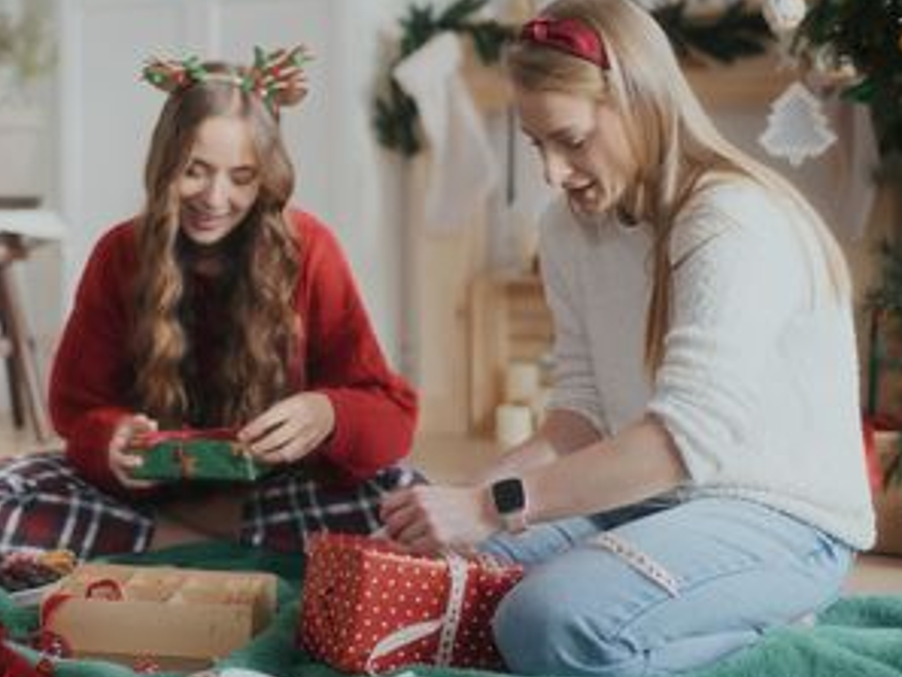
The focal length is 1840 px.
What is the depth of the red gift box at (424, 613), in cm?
200.2
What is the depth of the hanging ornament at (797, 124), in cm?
373.0
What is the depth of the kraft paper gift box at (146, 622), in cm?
214.1
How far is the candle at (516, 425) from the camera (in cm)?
439.5
